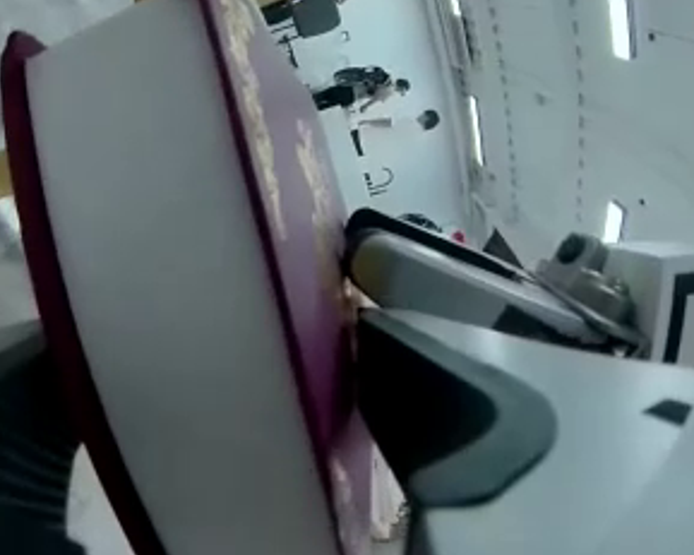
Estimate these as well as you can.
What depth does the camera see the surface at (421, 68) at? Round it.
Answer: Estimated at 527 centimetres.
What's the distance to the surface at (447, 279) from the camera position? Round it.
Answer: 16 centimetres or so.
how far is the surface at (354, 260) from the surface at (534, 188) in real life
Round it.
Answer: Roughly 556 centimetres.
is the surface at (157, 416) closer than 20 centimetres to the camera
Answer: yes
